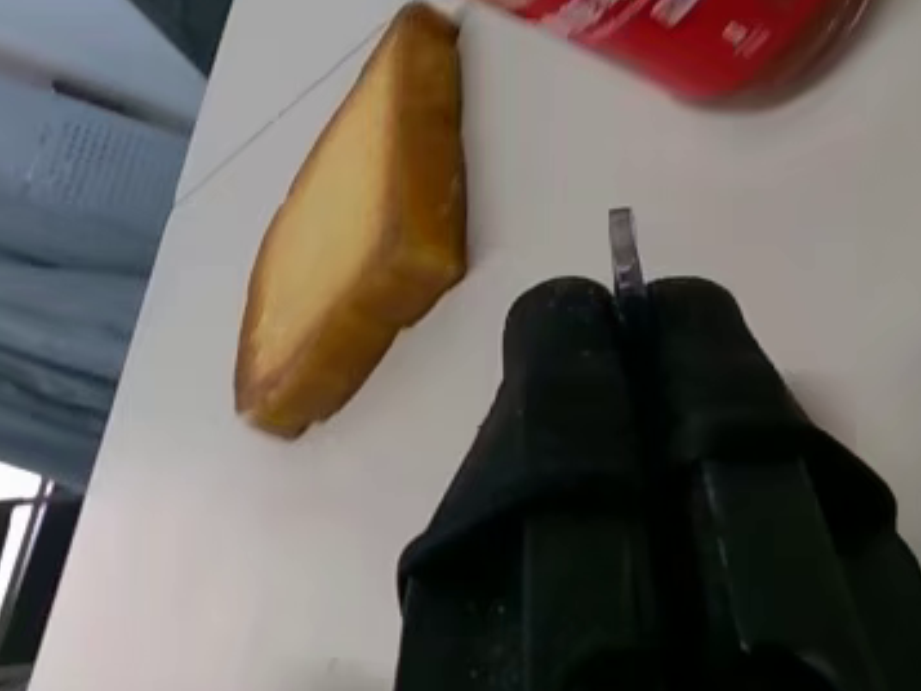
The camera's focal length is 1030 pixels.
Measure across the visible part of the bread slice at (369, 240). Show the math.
True size ≈ 12.9 cm
Edge pixels: (260, 423), (460, 90)
Size in the image = √((460 − 260)² + (423 − 90)²) = 388 px
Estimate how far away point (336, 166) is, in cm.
34.6
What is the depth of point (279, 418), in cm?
34.0
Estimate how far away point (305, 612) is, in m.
0.302
